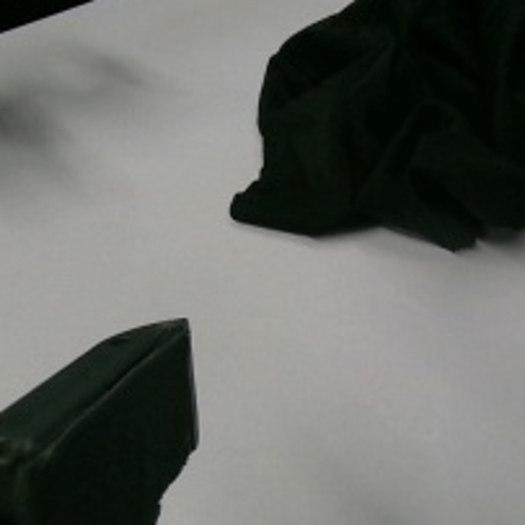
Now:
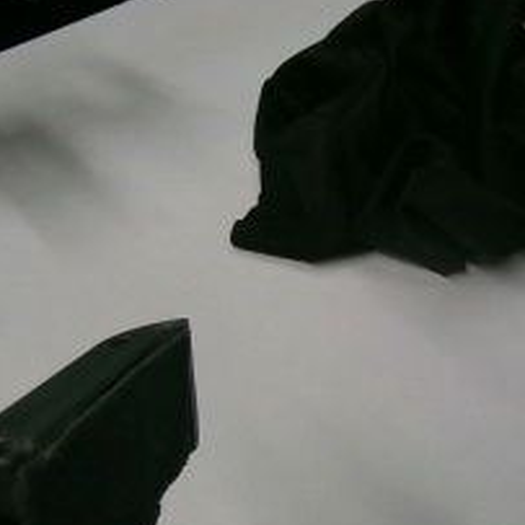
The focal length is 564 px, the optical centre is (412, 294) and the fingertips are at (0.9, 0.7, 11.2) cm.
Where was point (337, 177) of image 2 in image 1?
[342, 147]
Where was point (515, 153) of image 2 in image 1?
out of view
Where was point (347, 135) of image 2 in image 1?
[354, 106]
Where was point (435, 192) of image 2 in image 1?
[446, 158]
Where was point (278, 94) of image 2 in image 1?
[283, 69]
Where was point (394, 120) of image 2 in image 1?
[403, 90]
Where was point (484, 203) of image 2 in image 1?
[497, 170]
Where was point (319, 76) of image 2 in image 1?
[326, 51]
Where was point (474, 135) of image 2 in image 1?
[487, 105]
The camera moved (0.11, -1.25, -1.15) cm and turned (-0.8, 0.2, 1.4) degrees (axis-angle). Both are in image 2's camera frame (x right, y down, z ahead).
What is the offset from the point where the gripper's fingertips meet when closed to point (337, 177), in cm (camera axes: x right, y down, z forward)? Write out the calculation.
Same point in image 1: (342, 147)
Lens distortion: small
With the camera's turn undone = (342, 147) rotated by (0.8, -0.2, -1.4) degrees = (336, 140)
Parallax in y = 140 - 177 = -37 px
Pixels from centre = 140 - 294 = -154 px
Depth = (focal length * move down - pixels from centre * move ahead) / parallax = (564 * (-1.25) - (-154) * (-1.15)) / (-37) = (-705 - 177.1) / (-37) = -882.1 / (-37) = 23.8 cm
Right of the camera = (x - centre x) * depth / focal length = (337 - 412) * 23.8 / 564 = -3.2 cm
Down from the camera = (y - centre y) * depth / focal length = (177 - 294) * 23.8 / 564 = -4.9 cm
From the fingertips = (right, down, depth) - fingertips = (-3.2, -4.9, 23.8) - (0.9, 0.7, 11.2) = (-4.1, -5.6, 12.6) cm
Would the fingertips close on that exact spot? no
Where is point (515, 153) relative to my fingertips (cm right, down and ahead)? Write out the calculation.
Same point in image 1: out of view, so can't triangulate
Depth ~ 22.6 cm
Right of the camera = (x - centre x) * depth / focal length = (515 - 412) * 22.6 / 564 = 4.1 cm
Down from the camera = (y - centre y) * depth / focal length = (153 - 294) * 22.6 / 564 = -5.7 cm
From the fingertips = (right, down, depth) - fingertips = (4.1, -5.7, 22.6) - (0.9, 0.7, 11.2) = (3.2, -6.4, 11.4) cm
Would the fingertips close on that exact spot? no
